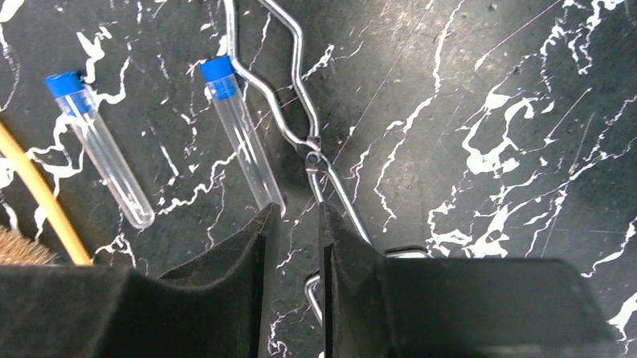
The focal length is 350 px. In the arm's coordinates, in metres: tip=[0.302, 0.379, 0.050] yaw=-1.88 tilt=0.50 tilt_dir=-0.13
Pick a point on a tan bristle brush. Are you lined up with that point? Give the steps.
Tan bristle brush: at (3, 247)
Spot straight below the gripper: (305, 180)
Gap right in the image ≈ -0.168 m
Gap up in the image ≈ -0.040 m
Image right, in the arm's axes = (cos(yaw), sin(yaw)) = (cos(-1.88), sin(-1.88)) = (-0.304, -0.953)
Image up, in the arm's axes = (-sin(yaw), cos(yaw)) = (0.953, -0.304)
Move = gap right × image right + gap up × image up = -0.168 × (-0.304, -0.953) + (-0.040) × (0.953, -0.304) = (0.013, 0.172) m
Goal = tip + move = (0.302, 0.379) + (0.013, 0.172) = (0.315, 0.551) m
Length of the move = √(0.013² + 0.172²) = 0.172 m
Lined up (within 0.02 m)? 0.172 ≥ 0.02, so no
